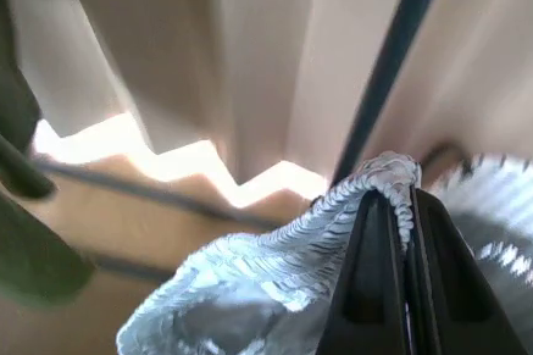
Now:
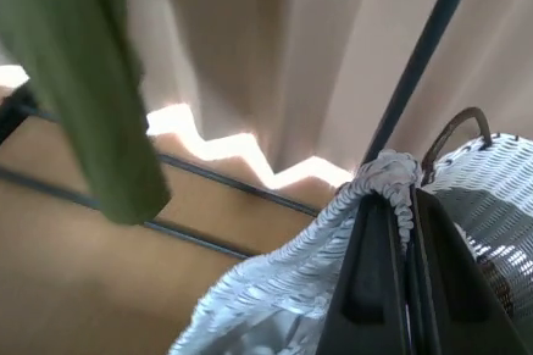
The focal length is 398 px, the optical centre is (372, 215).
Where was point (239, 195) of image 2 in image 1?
[201, 215]
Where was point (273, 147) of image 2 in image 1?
[233, 153]
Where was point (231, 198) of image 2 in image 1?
[191, 219]
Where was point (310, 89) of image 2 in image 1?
[267, 94]
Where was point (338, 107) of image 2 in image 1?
[302, 111]
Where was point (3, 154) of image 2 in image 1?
out of view
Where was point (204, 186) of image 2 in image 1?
[159, 208]
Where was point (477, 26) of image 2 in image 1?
[455, 22]
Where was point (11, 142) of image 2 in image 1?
out of view
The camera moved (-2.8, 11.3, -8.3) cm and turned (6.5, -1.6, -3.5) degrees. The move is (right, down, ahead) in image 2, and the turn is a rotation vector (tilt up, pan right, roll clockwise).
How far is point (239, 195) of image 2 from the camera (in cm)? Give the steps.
Same point in image 1: (201, 215)
Lens distortion: small
Without the rotation = (201, 215) rotated by (-6.5, 1.6, 3.5) degrees = (212, 250)
Disparity in y = 250 - 195 = 55 px
Pixels from centre = 250 - 215 = 35 px
Depth = (focal length * move down - pixels from centre * move ahead) / disparity = (398 * 11.3 - 35 * (-8.3)) / 55 = (4497.4 - (-290.5)) / 55 = 4787.9 / 55 = 87.1 cm
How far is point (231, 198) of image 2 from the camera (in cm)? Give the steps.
Same point in image 1: (191, 219)
Lens distortion: small
Without the rotation = (191, 219) rotated by (-6.5, 1.6, 3.5) degrees = (202, 253)
Disparity in y = 253 - 198 = 55 px
Pixels from centre = 253 - 215 = 38 px
Depth = (focal length * move down - pixels from centre * move ahead) / disparity = (398 * 11.3 - 38 * (-8.3)) / 55 = (4497.4 - (-315.4)) / 55 = 4812.8 / 55 = 87.5 cm
